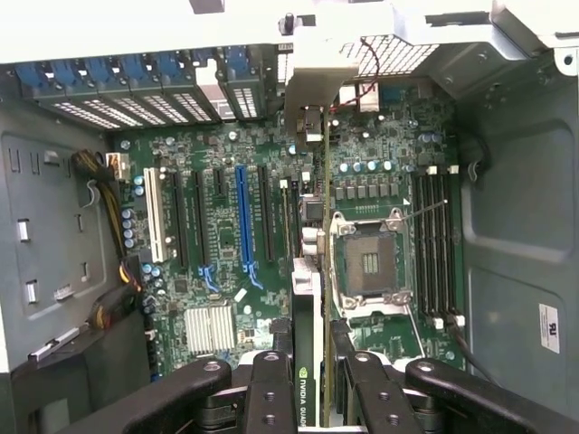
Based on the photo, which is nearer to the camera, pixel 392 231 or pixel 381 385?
pixel 381 385

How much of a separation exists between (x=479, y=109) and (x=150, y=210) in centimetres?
29.7

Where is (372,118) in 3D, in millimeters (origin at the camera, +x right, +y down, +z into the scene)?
(78, -96, 332)

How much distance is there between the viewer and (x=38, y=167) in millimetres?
232

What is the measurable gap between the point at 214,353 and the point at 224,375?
0.851 feet

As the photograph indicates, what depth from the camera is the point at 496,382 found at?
30.3 centimetres

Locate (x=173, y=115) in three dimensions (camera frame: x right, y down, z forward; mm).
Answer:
(-95, -87, 292)

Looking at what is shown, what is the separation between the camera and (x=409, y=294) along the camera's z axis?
34.1 centimetres

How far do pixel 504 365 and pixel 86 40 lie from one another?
370mm

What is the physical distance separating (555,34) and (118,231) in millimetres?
345

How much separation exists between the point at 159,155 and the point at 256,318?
0.583ft

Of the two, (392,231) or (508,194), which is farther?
(392,231)

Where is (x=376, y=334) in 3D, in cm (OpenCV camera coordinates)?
(8.6, 10.9, 34.5)

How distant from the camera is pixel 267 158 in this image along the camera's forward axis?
333mm

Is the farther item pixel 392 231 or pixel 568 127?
pixel 392 231

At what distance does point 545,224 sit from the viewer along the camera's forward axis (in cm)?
23.3

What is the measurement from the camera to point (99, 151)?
314 millimetres

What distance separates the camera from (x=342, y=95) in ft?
0.999

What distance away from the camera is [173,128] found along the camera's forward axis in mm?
329

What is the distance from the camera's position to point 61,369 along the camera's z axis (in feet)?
0.705

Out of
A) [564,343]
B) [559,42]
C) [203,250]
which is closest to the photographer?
[559,42]

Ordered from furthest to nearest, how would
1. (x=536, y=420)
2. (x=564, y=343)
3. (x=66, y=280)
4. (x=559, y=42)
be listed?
(x=66, y=280)
(x=564, y=343)
(x=559, y=42)
(x=536, y=420)

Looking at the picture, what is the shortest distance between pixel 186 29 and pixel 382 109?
206 mm
